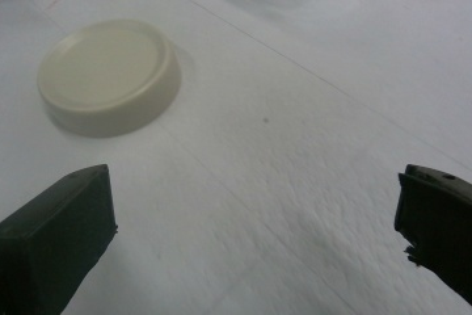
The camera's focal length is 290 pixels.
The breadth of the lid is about 76 millimeters.
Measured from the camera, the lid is 166 millimeters away.
